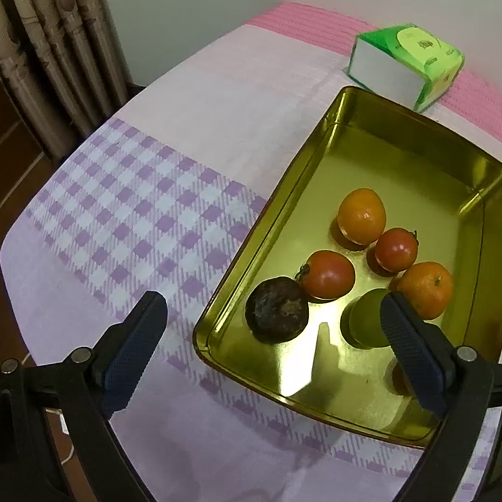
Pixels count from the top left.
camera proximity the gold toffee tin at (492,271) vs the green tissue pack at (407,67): gold toffee tin
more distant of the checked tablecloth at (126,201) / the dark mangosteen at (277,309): checked tablecloth
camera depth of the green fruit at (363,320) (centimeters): 15.9
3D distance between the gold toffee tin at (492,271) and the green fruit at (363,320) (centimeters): 12.4
